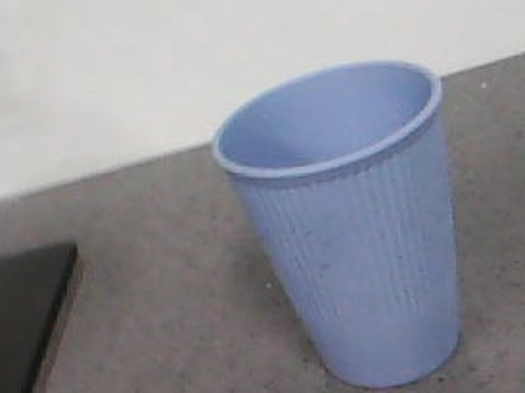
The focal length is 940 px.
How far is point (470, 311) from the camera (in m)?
0.38
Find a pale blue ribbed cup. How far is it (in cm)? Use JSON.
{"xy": [338, 167], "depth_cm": 29.4}
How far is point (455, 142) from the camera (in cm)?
50.6
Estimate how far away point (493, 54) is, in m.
0.58
